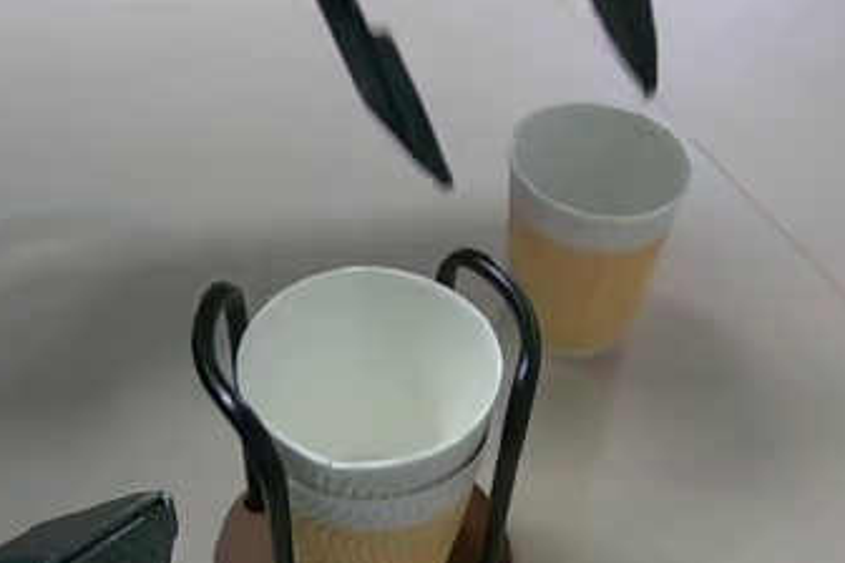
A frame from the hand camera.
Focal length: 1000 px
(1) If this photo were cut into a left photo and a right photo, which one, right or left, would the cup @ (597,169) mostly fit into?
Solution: Right
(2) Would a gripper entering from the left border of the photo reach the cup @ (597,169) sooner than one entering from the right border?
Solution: No
